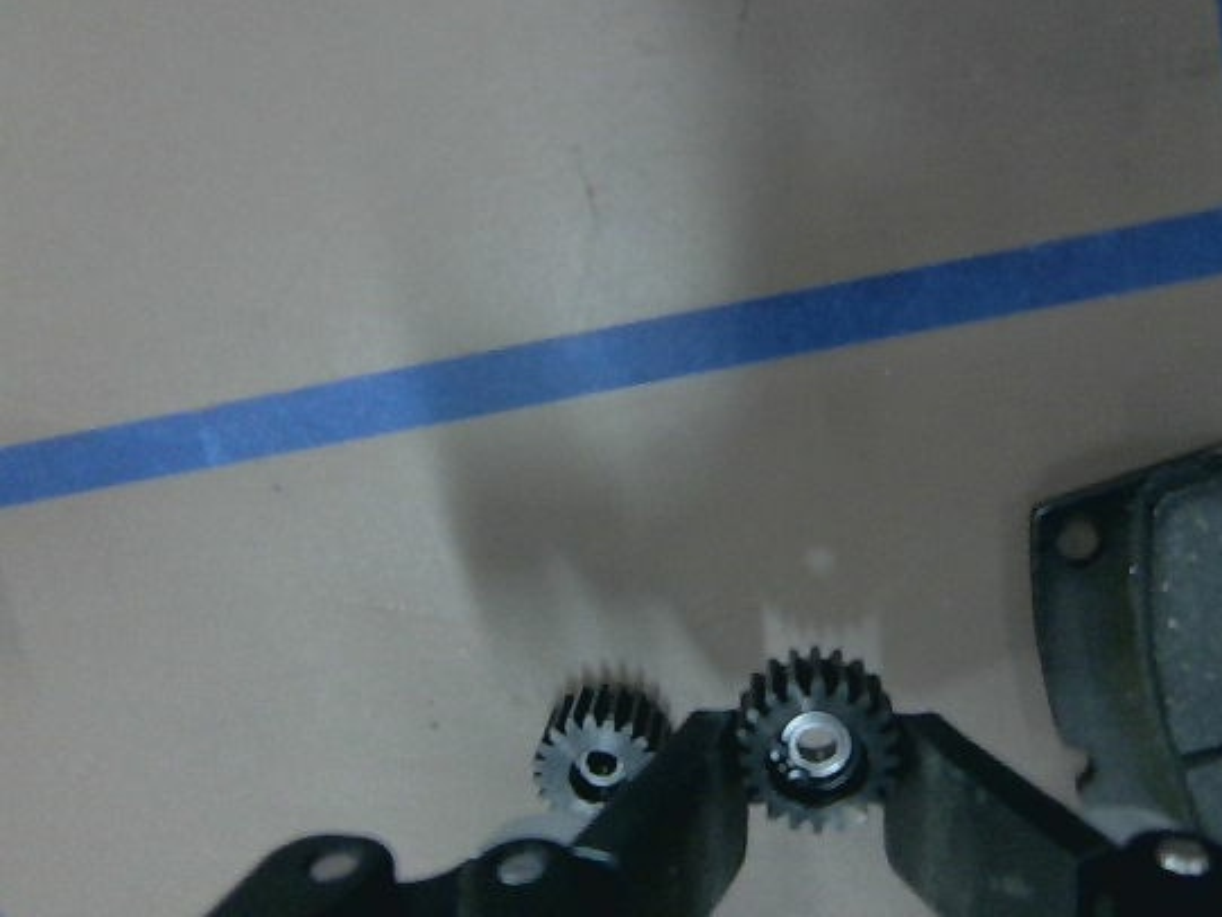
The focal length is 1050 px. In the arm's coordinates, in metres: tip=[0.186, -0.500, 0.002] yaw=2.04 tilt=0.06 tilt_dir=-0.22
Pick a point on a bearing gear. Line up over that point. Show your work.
Bearing gear: pixel (821, 737)
Going straight down, the gripper lands at: (810, 754)
Error right in the image: about 0.001 m
Error up in the image: about 0.012 m
Image right, in the arm's axes = (cos(yaw), sin(yaw)) = (cos(2.04), sin(2.04)) = (-0.452, 0.892)
Image up, in the arm's axes = (-sin(yaw), cos(yaw)) = (-0.892, -0.452)
Move = error right * image right + error up * image up = 0.001 * (-0.452, 0.892) + 0.012 * (-0.892, -0.452) = (-0.011, -0.005) m
Goal = tip + move = (0.186, -0.500) + (-0.011, -0.005) = (0.175, -0.505) m
Distance to move = sqrt((-0.011)^2 + (-0.005)^2) = 0.012 m
Lined up before moving (within 0.02 m)? 0.012 < 0.02, so yes
